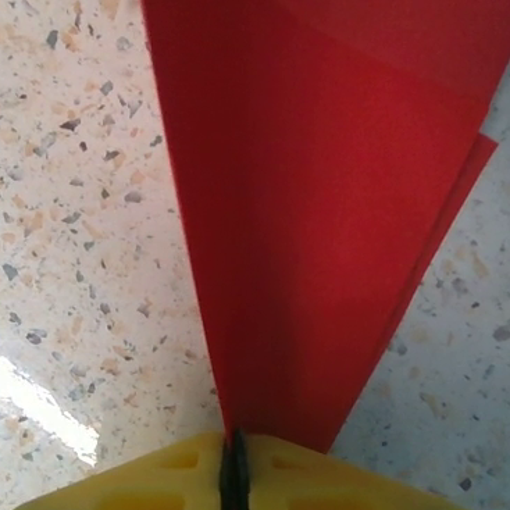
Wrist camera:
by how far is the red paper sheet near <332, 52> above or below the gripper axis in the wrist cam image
63 mm up.

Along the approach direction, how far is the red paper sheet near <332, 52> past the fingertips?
30 mm.

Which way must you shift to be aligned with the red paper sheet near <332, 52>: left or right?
Right.

